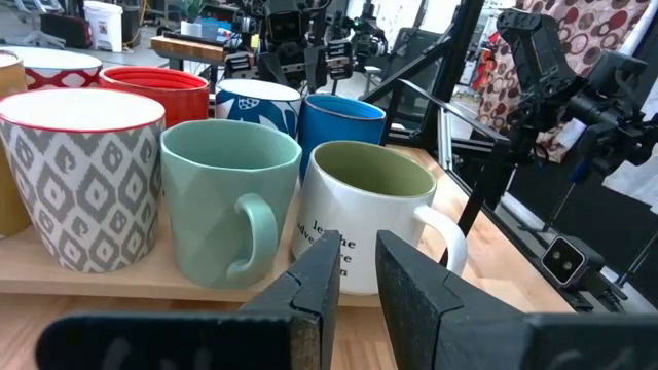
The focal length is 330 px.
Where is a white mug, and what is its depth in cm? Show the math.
Position in the image: (345, 195)
Edge pixels: (300, 207), (465, 239)
Span in pixels = sqrt((465 - 300)^2 + (239 - 207)^2) = 168 px
Real span ≈ 11.4 cm
Depth = focal length * real span / span in pixels = 330 * 11.4 / 168 = 22.4 cm
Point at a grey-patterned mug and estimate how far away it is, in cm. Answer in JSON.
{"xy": [80, 133], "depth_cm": 17.3}
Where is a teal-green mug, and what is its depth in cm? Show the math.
Position in the image: (229, 158)
Edge pixels: (208, 286), (235, 121)
Span in pixels = sqrt((235 - 208)^2 + (286 - 121)^2) = 167 px
Real span ≈ 12.2 cm
Depth = focal length * real span / span in pixels = 330 * 12.2 / 167 = 24.1 cm
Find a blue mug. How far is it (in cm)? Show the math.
Position in the image: (252, 101)
Edge pixels: (217, 92), (298, 114)
Span in pixels = sqrt((298 - 217)^2 + (114 - 92)^2) = 84 px
Real span ≈ 7.7 cm
Depth = focal length * real span / span in pixels = 330 * 7.7 / 84 = 30.2 cm
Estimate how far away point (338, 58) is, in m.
0.499
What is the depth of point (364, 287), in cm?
23.9
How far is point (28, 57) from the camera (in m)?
0.274
